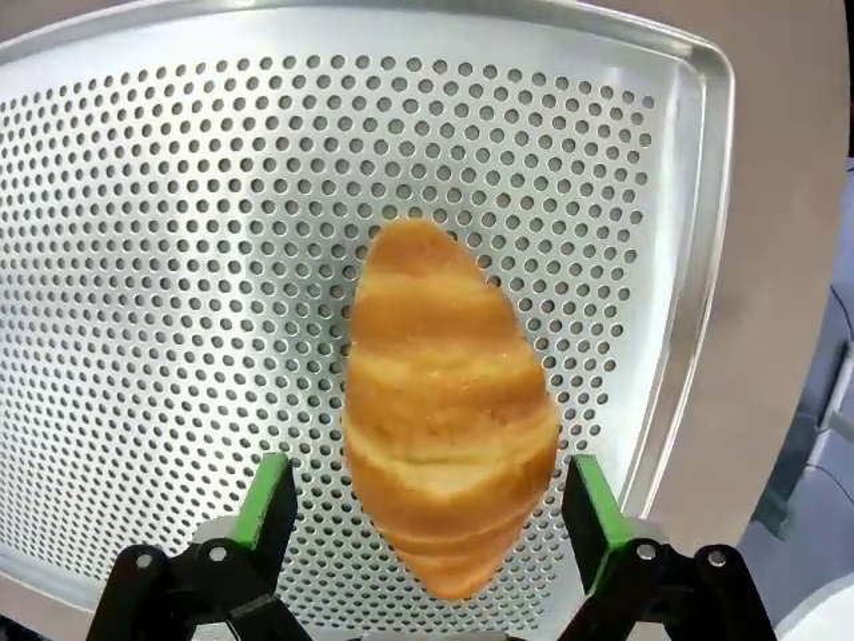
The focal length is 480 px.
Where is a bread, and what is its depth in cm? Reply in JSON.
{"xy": [451, 419], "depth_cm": 12.7}
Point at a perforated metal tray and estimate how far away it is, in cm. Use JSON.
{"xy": [208, 159], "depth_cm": 14.5}
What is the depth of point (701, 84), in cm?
13.8
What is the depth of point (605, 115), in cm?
14.5
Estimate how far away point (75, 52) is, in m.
0.127
